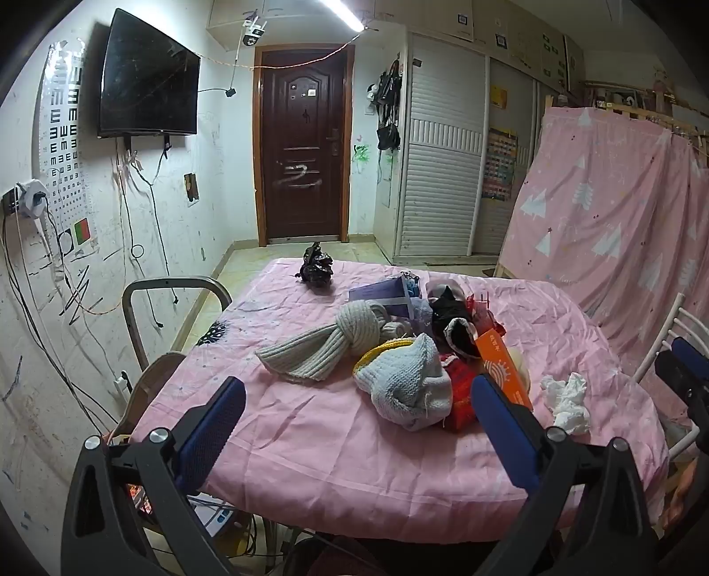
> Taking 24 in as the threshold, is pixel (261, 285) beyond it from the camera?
No.
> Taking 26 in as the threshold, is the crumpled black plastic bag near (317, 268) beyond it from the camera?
No.
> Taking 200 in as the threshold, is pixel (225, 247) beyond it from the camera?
No.
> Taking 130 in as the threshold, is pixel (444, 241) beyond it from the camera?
No.
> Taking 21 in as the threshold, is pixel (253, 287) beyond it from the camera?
No.
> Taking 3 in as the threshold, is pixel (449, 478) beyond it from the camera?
Yes.
